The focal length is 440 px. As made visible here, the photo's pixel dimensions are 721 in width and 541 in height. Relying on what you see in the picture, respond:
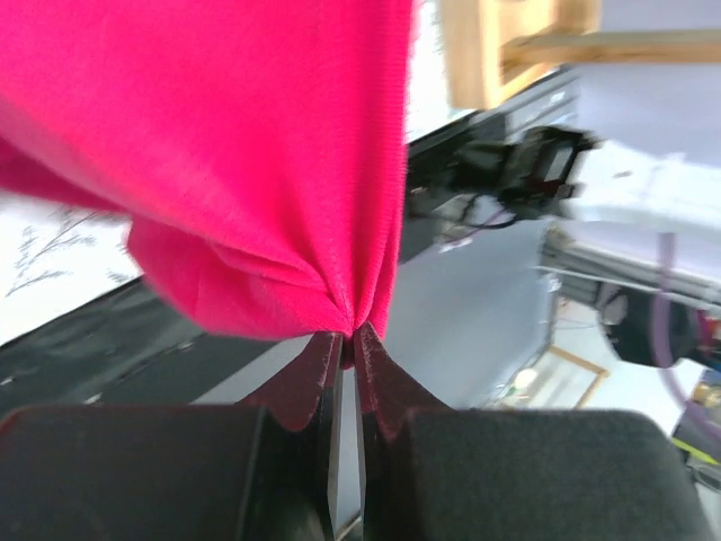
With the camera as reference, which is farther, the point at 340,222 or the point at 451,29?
the point at 451,29

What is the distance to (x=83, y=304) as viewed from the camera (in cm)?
28.7

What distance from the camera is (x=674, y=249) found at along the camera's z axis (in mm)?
652

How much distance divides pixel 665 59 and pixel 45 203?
1.652 feet

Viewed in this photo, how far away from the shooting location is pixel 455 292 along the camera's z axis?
61.5 cm

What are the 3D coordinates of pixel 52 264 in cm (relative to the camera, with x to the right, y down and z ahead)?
(-18.3, -0.6, 26.7)

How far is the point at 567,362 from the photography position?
8.151 feet

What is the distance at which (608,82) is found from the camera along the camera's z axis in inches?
24.68

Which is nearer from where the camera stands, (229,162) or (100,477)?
(100,477)

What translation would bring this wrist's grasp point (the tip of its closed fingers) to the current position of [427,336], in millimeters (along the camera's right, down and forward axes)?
(104, 66, 451)

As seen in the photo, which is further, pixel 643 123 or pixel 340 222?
pixel 643 123

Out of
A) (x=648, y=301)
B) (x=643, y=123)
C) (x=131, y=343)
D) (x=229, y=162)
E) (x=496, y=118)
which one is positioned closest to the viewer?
(x=229, y=162)

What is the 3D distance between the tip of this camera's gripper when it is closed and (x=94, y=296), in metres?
0.22

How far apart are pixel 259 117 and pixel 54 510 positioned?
113mm

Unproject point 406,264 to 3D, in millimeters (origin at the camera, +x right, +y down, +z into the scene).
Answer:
(63, -12, 515)

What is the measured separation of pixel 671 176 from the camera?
0.35m

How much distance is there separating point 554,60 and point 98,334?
0.50 metres

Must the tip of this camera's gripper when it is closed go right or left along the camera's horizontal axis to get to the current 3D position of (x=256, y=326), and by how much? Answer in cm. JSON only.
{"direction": "left", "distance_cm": 3.0}

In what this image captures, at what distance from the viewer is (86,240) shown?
0.28 metres

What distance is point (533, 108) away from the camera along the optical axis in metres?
0.60

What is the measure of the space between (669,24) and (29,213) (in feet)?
2.32

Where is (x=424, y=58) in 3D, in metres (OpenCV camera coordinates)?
(0.071, -0.211, 0.428)

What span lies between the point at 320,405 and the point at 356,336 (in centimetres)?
4.8

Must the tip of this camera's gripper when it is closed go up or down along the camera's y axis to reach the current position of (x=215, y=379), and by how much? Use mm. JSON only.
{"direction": "down", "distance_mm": 72}

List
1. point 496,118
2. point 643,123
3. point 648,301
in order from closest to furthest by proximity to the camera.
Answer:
1. point 496,118
2. point 643,123
3. point 648,301

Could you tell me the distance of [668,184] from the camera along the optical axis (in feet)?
1.16

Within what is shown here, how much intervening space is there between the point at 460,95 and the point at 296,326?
404 mm
